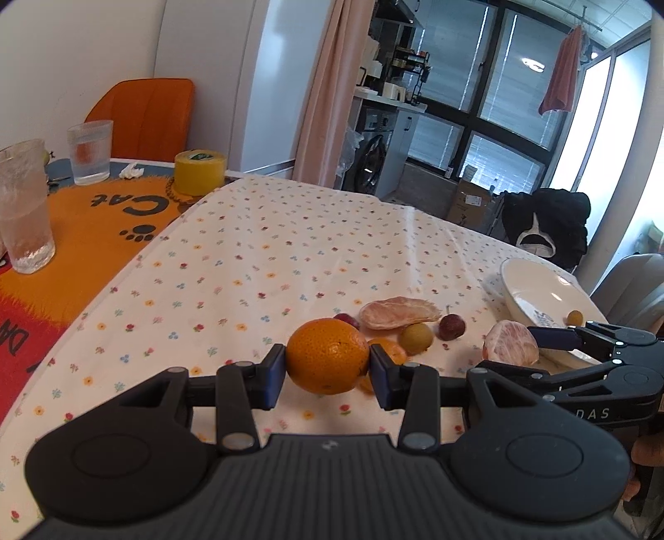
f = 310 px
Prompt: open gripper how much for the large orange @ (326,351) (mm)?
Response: Around 38 millimeters, I'd say.

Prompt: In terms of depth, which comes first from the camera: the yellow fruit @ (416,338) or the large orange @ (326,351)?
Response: The large orange sits closer.

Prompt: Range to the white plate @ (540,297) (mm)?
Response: Somewhere near 368 millimeters.

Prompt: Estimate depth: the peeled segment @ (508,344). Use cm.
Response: Estimated at 20.2 centimeters.

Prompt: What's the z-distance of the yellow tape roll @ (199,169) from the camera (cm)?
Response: 39.2 centimeters from the camera.

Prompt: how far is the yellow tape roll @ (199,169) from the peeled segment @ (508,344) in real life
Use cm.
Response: It comes to 42.3 centimeters.

